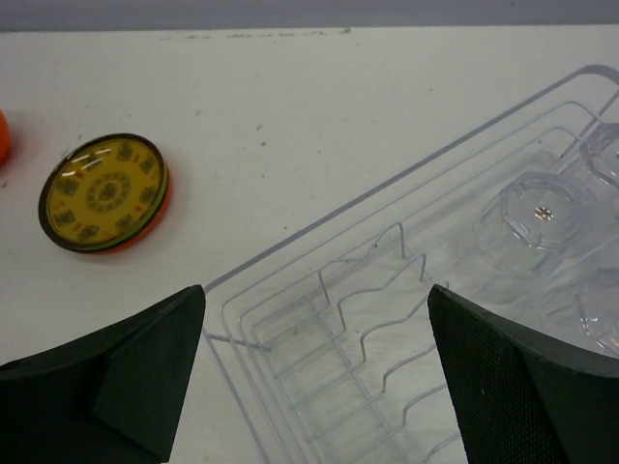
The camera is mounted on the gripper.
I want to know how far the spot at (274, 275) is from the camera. 39.8 cm
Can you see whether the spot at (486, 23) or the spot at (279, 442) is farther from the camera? The spot at (486, 23)
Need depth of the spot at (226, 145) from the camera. 47.3 cm
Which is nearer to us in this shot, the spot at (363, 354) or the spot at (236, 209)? The spot at (363, 354)
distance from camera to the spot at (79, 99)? 53.4 cm
